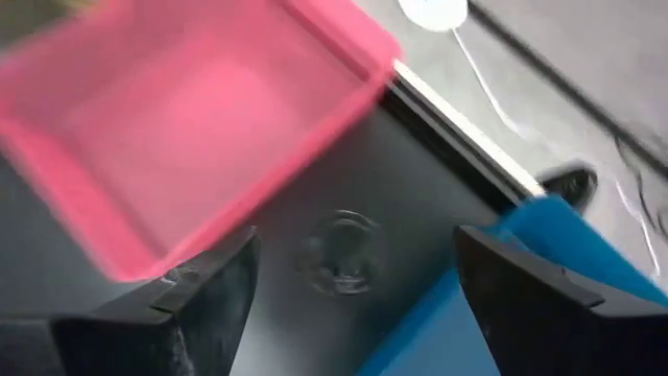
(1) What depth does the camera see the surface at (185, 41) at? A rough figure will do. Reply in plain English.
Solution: Its depth is about 32 centimetres.
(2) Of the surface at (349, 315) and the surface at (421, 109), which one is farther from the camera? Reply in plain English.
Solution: The surface at (421, 109) is further away.
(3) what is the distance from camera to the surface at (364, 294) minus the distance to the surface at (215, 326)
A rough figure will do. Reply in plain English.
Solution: The surface at (364, 294) is 20 centimetres farther back.
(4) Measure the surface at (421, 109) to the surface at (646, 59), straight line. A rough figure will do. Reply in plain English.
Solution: approx 168 centimetres
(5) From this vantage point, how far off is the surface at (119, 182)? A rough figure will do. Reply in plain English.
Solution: That's 28 centimetres.
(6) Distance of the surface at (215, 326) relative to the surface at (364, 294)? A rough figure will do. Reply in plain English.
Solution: Looks like 21 centimetres.
